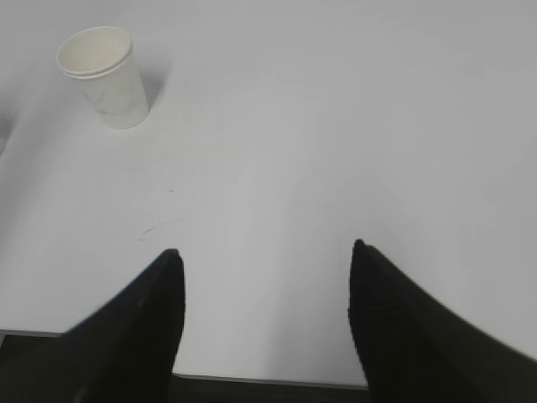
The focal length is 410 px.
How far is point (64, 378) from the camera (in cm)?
6.2
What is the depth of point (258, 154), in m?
0.431
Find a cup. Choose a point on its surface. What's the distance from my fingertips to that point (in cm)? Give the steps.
Where the fingertips would meet: pixel (266, 272), depth ≈ 12.1 cm
Cup: pixel (105, 75), depth ≈ 39.7 cm
Ahead = object depth - fingertip depth = 39.7 - 12.1 = 27.6 cm
Right of the fingertips ≈ -15.7 cm
Down from the fingertips ≈ -13.1 cm
Total distance = √(ahead² + right² + down²) = √(27.6² + (-15.7)² + (-13.1)²) = 34.3 cm
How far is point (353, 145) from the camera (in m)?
0.430
